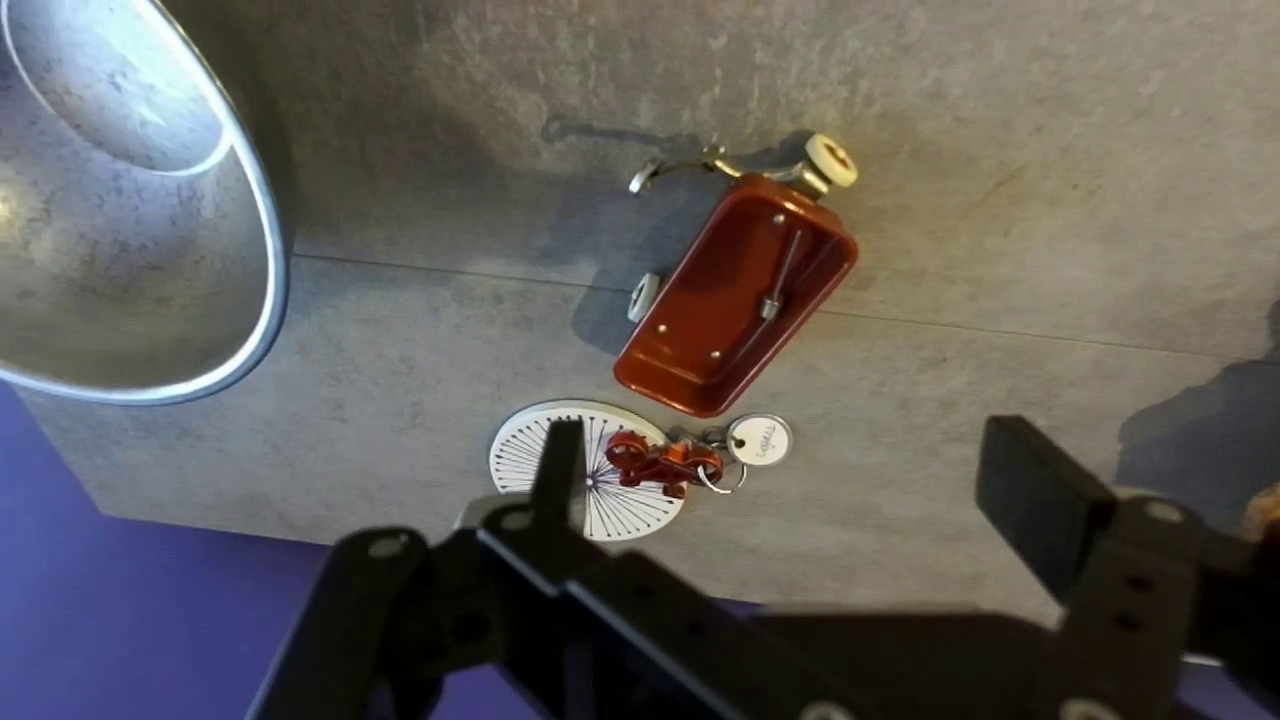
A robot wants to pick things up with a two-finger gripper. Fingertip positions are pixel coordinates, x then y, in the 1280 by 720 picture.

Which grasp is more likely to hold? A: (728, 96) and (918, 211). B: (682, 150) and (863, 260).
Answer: B

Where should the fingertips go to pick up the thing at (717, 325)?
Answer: [[648, 183], [857, 284]]

